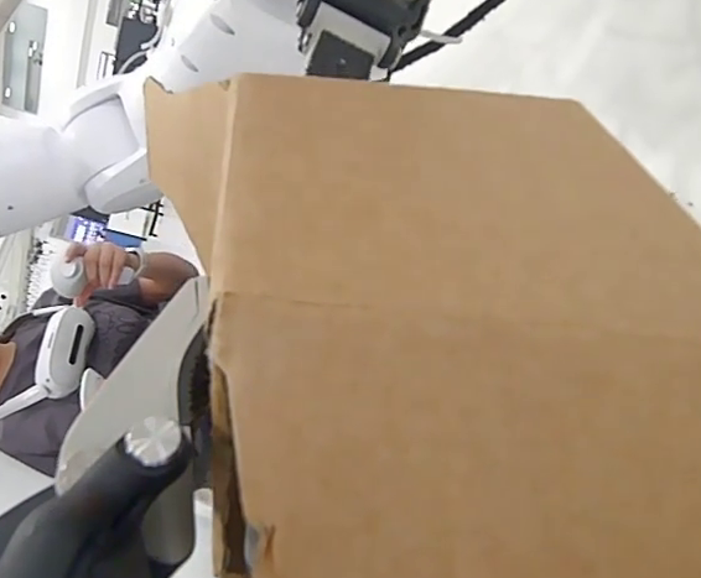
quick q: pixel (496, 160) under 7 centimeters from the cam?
No.
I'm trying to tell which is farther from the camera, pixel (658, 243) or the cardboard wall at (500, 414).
Pixel (658, 243).
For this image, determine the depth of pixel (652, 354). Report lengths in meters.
0.080 meters.
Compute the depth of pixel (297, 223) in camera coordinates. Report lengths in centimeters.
8.6 centimeters.
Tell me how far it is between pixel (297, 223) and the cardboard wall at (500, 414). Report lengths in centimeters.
3.8 centimeters.
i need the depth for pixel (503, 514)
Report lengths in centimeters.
6.5 centimeters.
